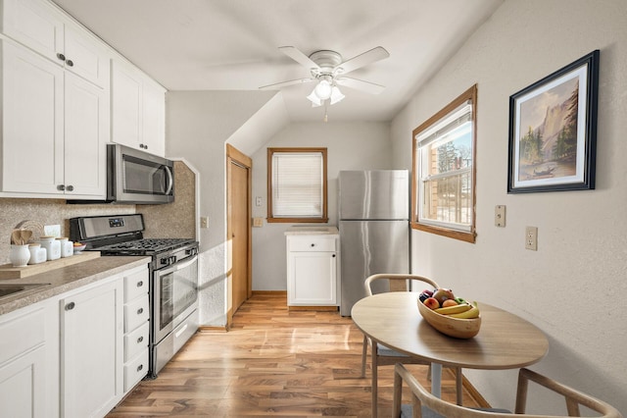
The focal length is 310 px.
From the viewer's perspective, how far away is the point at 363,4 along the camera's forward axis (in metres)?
1.74

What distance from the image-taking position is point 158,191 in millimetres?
2834

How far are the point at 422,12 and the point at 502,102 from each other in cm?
70

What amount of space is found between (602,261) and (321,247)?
2664 mm

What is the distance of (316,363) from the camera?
8.20ft

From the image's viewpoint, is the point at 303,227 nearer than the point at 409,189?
No

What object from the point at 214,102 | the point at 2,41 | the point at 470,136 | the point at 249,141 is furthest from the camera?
the point at 249,141

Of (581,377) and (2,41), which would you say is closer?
(581,377)

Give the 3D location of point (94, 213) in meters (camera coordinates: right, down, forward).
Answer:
(-1.85, 0.04, 2.61)

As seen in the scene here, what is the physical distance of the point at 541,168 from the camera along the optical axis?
145cm

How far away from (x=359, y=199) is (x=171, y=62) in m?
2.23

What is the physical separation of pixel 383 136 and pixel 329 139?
0.75 metres

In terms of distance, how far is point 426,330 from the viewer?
1327mm

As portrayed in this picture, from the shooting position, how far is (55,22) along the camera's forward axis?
1825 millimetres

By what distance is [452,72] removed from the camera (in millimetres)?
2385

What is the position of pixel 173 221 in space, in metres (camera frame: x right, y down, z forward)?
(-1.41, 0.12, 3.12)

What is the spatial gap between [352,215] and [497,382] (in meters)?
2.05

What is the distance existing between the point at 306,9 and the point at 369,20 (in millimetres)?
398

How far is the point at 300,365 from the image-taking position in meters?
2.47

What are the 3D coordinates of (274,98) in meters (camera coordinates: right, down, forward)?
(-0.40, -1.13, 3.15)

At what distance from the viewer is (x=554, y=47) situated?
137 cm

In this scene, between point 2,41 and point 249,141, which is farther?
point 249,141

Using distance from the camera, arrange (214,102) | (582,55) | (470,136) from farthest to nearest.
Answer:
(214,102) → (470,136) → (582,55)
